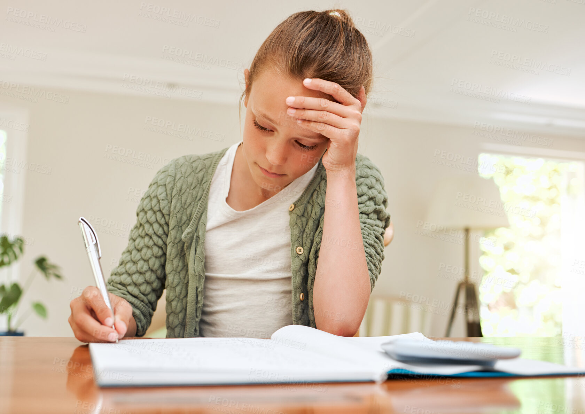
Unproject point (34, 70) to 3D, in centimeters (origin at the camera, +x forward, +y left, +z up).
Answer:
(351, 196, 104)

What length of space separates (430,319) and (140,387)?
12.8 ft

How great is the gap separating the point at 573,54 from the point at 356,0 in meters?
1.76

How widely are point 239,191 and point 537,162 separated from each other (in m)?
4.16

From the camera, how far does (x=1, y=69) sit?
11.4 ft

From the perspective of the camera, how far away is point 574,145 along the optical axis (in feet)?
14.8

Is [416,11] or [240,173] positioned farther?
[416,11]

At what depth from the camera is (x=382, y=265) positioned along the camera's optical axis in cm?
390

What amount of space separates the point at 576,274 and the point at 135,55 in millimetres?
4290

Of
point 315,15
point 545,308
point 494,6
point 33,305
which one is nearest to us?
point 315,15

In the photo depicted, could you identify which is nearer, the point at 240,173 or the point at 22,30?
the point at 240,173

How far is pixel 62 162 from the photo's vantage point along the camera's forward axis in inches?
141

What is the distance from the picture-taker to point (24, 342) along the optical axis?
68cm

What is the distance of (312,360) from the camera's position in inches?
18.8

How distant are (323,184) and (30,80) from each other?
342 centimetres

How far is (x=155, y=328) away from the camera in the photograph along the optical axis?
1.66 meters

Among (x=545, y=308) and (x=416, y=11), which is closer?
(x=416, y=11)

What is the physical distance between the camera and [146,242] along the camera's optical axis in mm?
988

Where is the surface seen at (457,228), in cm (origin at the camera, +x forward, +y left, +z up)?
(357, -127, -17)

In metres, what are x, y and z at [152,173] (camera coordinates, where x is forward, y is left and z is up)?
(3.78, 1.14, 0.28)

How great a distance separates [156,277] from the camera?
1.00m

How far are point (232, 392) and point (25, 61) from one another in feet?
12.5

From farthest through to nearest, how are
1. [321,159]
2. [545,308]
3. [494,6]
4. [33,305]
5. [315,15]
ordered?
[545,308] > [33,305] > [494,6] > [321,159] > [315,15]
